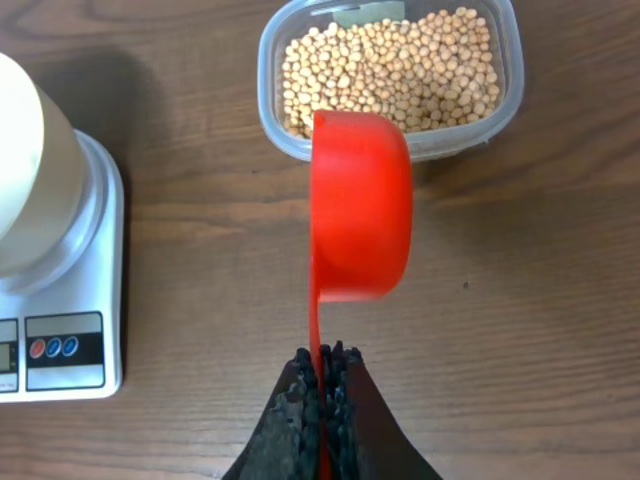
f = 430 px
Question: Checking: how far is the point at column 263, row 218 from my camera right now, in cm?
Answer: 33.2 cm

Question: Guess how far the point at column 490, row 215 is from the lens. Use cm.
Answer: 30.4 cm

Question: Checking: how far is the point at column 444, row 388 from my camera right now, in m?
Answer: 0.284 m

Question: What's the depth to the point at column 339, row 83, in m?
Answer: 0.287 m

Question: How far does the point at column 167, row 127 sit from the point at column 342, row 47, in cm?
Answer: 16.6 cm

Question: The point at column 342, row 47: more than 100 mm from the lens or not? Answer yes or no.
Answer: yes

